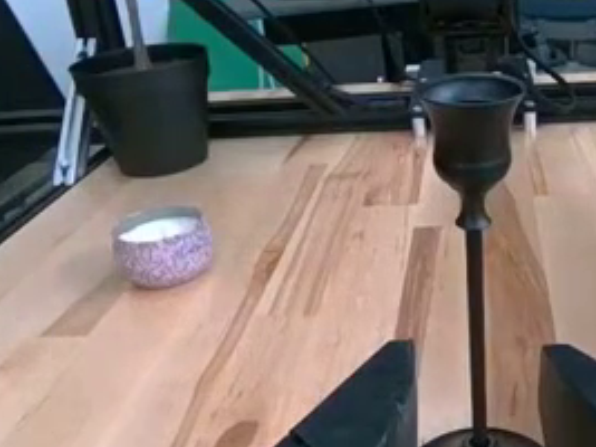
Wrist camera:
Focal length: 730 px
The spot at (x=347, y=318) sits 42 centimetres from the camera.
Comparing the spot at (x=300, y=81) and the spot at (x=168, y=251), the more distant object is the spot at (x=300, y=81).
The distance from the camera to the spot at (x=112, y=398) comes out to 39 centimetres.
From the viewpoint of this photo, the spot at (x=369, y=3) is 110 centimetres away.
The spot at (x=168, y=251) and the spot at (x=347, y=318) sit about 13 centimetres from each other.
Along the camera's viewing axis, the spot at (x=494, y=358) is 36 centimetres out.
The photo places the spot at (x=184, y=217) at a depth of 51 centimetres.
The direct distance between the spot at (x=300, y=81) and the spot at (x=494, y=358) works out to 44 centimetres.
